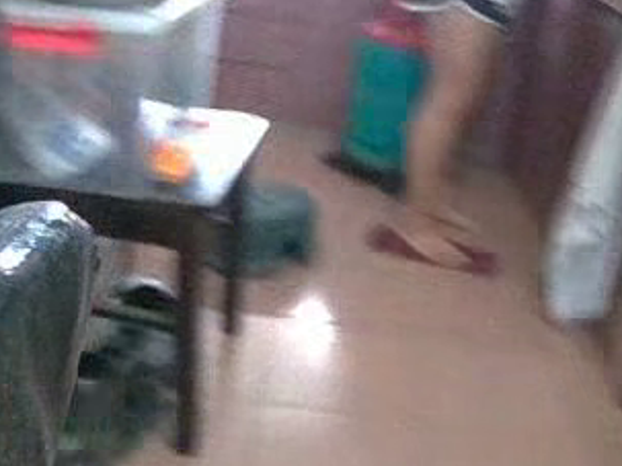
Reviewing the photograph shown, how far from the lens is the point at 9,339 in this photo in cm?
7.2

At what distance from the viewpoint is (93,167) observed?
1019 mm

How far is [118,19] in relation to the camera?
0.950 meters

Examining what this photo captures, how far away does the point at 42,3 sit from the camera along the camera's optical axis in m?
0.973

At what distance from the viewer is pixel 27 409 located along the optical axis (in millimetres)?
77

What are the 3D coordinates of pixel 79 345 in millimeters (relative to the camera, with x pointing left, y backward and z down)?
(27, -97, 13)

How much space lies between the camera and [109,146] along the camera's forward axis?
3.313ft

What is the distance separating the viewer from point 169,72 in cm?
104.2

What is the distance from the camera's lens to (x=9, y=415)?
0.238 feet

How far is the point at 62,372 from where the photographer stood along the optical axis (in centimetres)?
8.8
